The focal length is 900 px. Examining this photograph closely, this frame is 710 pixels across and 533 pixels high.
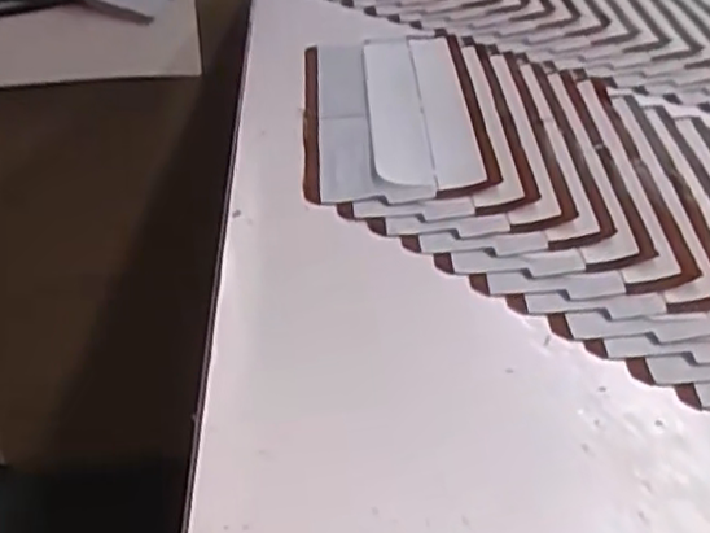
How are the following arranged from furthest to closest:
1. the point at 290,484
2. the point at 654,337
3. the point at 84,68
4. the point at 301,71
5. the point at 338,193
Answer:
the point at 84,68
the point at 301,71
the point at 338,193
the point at 654,337
the point at 290,484

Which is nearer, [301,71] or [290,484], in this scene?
[290,484]

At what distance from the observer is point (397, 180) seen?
58.0cm

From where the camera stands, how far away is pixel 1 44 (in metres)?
0.924

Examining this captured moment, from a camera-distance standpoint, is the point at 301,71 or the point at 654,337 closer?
the point at 654,337

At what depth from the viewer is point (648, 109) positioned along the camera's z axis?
2.123ft

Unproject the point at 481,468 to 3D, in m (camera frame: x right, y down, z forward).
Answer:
(0.059, 0.094, 0.417)

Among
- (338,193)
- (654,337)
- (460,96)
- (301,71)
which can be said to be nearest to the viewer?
(654,337)

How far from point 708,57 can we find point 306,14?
35.1 centimetres

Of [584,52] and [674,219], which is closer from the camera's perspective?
[674,219]

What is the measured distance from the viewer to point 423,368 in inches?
18.48

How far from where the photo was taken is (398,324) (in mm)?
496

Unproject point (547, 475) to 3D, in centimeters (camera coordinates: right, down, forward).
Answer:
(8.7, 9.4, 40.3)

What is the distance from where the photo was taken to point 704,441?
41.1 centimetres

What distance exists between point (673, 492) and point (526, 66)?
0.403 metres

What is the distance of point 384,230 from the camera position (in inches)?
21.79

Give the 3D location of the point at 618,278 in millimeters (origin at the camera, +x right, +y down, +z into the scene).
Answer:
(146, 7, 490)

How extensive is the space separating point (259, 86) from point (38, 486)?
1.110 meters

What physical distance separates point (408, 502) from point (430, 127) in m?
0.306

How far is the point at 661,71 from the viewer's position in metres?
0.674

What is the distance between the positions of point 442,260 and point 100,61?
1.721 ft

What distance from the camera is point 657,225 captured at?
0.510 m

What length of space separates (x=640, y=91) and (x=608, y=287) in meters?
0.242
